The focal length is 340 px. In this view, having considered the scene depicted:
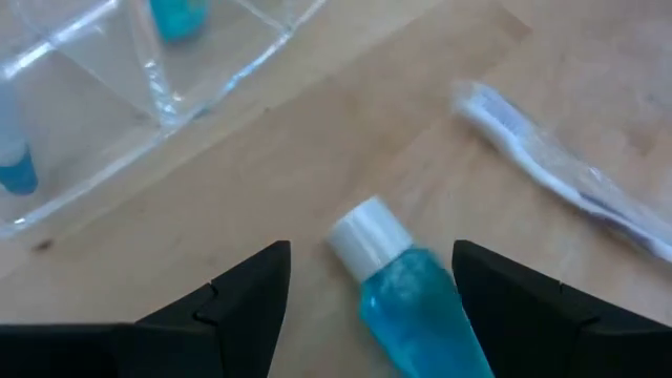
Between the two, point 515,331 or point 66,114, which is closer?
point 515,331

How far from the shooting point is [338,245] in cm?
11.2

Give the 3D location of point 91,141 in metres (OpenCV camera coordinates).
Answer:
(-0.083, -0.017, 0.114)

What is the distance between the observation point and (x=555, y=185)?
15.5 centimetres

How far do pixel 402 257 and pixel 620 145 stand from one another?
0.163 m

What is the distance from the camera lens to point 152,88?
0.417ft

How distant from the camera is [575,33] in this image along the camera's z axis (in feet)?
0.724

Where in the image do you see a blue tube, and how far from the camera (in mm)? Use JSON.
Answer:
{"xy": [410, 306], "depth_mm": 101}

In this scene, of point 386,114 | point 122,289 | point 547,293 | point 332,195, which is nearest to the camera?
point 547,293

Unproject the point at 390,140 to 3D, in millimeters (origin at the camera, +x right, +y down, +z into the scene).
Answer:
(22, -22, 146)

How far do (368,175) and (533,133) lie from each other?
0.093 m

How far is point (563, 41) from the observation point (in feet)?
0.697

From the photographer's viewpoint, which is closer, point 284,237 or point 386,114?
point 284,237

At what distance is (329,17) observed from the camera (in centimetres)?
16.8

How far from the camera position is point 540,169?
156mm

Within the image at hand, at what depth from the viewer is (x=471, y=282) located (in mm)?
94

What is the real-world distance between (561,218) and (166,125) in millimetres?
169

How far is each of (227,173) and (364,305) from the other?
6.6 cm
